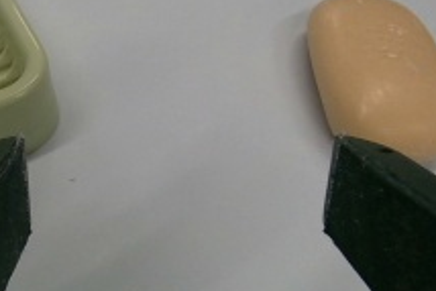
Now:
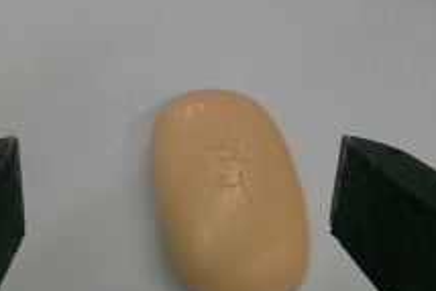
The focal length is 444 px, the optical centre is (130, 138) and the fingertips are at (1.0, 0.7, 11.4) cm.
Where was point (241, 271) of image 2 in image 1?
[404, 125]
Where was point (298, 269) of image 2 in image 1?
out of view
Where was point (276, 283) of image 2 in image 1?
[434, 140]
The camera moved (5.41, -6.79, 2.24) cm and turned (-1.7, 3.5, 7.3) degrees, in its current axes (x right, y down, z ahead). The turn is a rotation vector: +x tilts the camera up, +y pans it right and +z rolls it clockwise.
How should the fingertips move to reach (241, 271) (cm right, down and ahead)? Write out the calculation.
Match in image 1: (404, 125)
Lens distortion: small
With the camera's turn undone = (404, 125) rotated by (1.7, -3.5, -7.3) degrees = (364, 81)
Parallax in y = 81 - 271 = -190 px
Pixels from centre = 81 - 138 = -57 px
Depth = (focal length * move down - pixels from centre * move ahead) / parallax = (444 * (-6.79) - (-57) * 2.24) / (-190) = (-3014.76 - (-127.68)) / (-190) = -2887.08 / (-190) = 15.2 cm
Right of the camera = (x - centre x) * depth / focal length = (241 - 130) * 15.2 / 444 = 3.8 cm
Down from the camera = (y - centre y) * depth / focal length = (271 - 138) * 15.2 / 444 = 4.6 cm
From the fingertips = (right, down, depth) - fingertips = (3.8, 4.6, 15.2) - (1.0, 0.7, 11.4) = (2.8, 3.9, 3.8) cm
Between the fingers? no
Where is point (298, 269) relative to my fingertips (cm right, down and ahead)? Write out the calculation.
Match in image 1: out of view, so can't triangulate
Depth: about 15.5 cm
Right of the camera = (x - centre x) * depth / focal length = (298 - 130) * 15.5 / 444 = 5.9 cm
Down from the camera = (y - centre y) * depth / focal length = (269 - 138) * 15.5 / 444 = 4.6 cm
From the fingertips = (right, down, depth) - fingertips = (5.9, 4.6, 15.5) - (1.0, 0.7, 11.4) = (4.9, 3.9, 4.1) cm
Between the fingers? no
